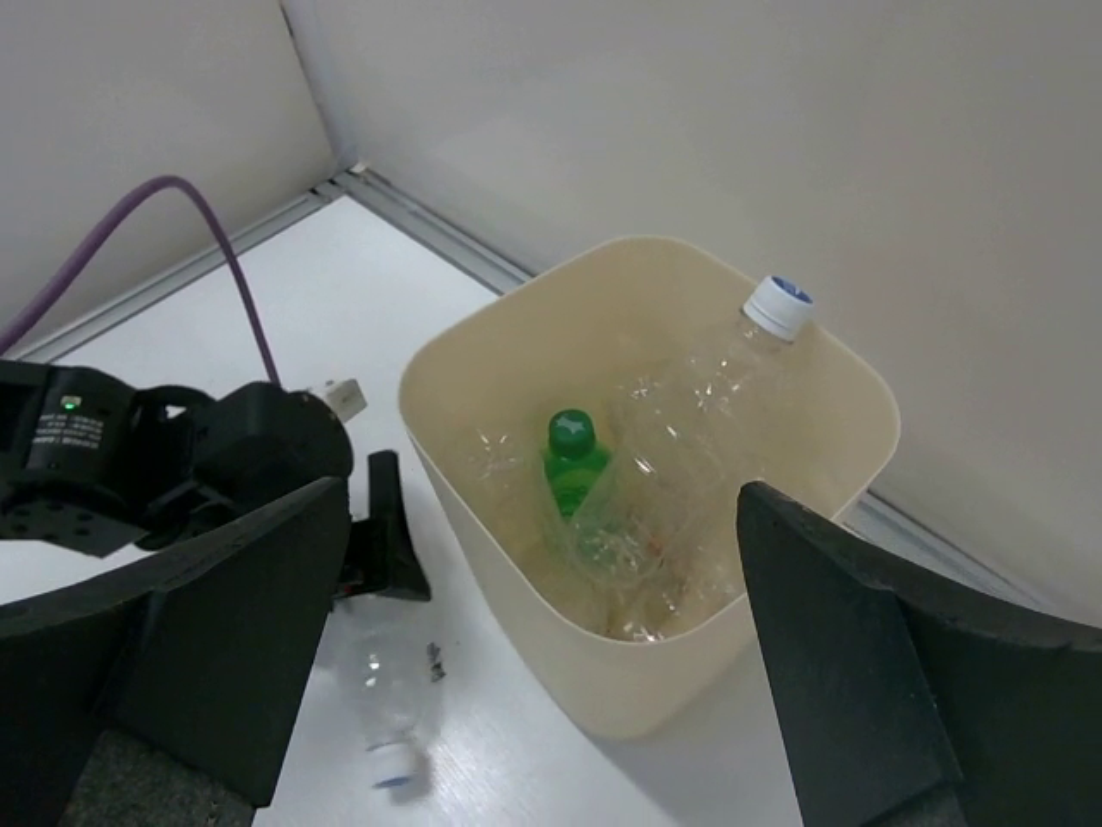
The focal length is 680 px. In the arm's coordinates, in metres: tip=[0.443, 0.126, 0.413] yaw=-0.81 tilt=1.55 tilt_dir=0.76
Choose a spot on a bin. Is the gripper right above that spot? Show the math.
Bin: pixel (510, 571)
Going straight down, the gripper lands at: (566, 800)
Gap right in the image ≈ -0.021 m
Gap up in the image ≈ 0.050 m
Image right, in the arm's axes = (cos(yaw), sin(yaw)) = (cos(-0.81), sin(-0.81)) = (0.689, -0.724)
Image up, in the arm's axes = (-sin(yaw), cos(yaw)) = (0.724, 0.689)
Move = gap right * image right + gap up * image up = -0.021 * (0.689, -0.724) + 0.050 * (0.724, 0.689) = (0.022, 0.050) m
Target = tip + move = (0.443, 0.126) + (0.022, 0.050) = (0.465, 0.176) m
Distance to move = sqrt(0.022^2 + 0.050^2) = 0.055 m
Lined up (within 0.02 m)? 0.055 >= 0.02, so no
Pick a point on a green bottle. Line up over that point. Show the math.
Green bottle: pixel (569, 457)
Going straight down, the gripper lands at: (566, 800)
Gap right in the image ≈ 0.003 m
Gap up in the image ≈ 0.178 m
Image right, in the arm's axes = (cos(yaw), sin(yaw)) = (cos(-0.81), sin(-0.81)) = (0.689, -0.724)
Image up, in the arm's axes = (-sin(yaw), cos(yaw)) = (0.724, 0.689)
Move = gap right * image right + gap up * image up = 0.003 * (0.689, -0.724) + 0.178 * (0.724, 0.689) = (0.131, 0.120) m
Target = tip + move = (0.443, 0.126) + (0.131, 0.120) = (0.574, 0.246) m
Distance to move = sqrt(0.131^2 + 0.120^2) = 0.178 m
Lined up before moving (within 0.02 m)? 0.178 >= 0.02, so no
